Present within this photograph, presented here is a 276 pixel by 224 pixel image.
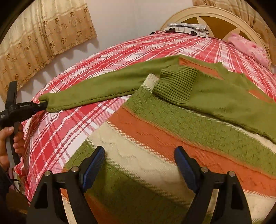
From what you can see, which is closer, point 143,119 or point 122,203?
point 122,203

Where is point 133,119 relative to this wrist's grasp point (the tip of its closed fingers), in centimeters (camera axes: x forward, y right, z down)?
(2.0, -0.9, -3.5)

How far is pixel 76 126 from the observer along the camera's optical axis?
16.5 cm

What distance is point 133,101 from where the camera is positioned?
0.548 feet

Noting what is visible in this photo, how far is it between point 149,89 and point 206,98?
0.100 m

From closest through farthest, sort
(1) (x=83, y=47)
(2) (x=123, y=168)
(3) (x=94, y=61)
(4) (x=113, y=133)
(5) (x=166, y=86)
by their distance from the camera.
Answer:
(2) (x=123, y=168) → (4) (x=113, y=133) → (5) (x=166, y=86) → (3) (x=94, y=61) → (1) (x=83, y=47)

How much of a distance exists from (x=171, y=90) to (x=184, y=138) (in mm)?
80

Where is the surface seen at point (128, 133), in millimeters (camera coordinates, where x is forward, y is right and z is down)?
(136, -14, 20)

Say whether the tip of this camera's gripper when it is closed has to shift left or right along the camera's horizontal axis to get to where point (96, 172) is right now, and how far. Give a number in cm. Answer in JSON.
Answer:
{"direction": "left", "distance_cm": 4.0}

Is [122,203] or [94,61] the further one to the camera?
[94,61]

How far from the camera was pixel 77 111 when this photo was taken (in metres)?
0.194

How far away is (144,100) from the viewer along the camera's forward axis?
16.9 centimetres

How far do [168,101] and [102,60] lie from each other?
0.384m

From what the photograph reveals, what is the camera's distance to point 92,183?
0.227ft

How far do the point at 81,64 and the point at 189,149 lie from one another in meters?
0.568

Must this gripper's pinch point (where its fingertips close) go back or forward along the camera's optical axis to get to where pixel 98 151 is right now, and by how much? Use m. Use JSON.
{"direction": "back", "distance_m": 0.030}

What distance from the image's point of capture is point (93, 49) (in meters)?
1.210

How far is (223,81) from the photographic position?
16.0cm

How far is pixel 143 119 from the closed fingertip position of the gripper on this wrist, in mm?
41

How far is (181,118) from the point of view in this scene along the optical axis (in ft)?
0.458

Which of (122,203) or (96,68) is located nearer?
(122,203)

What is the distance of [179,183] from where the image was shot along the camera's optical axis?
0.281ft

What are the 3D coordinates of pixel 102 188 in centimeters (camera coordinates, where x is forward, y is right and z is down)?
(9.3, -4.1, 7.7)

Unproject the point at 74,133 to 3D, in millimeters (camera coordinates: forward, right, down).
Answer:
(156, -111, 25)

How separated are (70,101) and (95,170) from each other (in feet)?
0.665

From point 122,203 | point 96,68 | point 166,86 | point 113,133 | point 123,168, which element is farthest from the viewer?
point 96,68
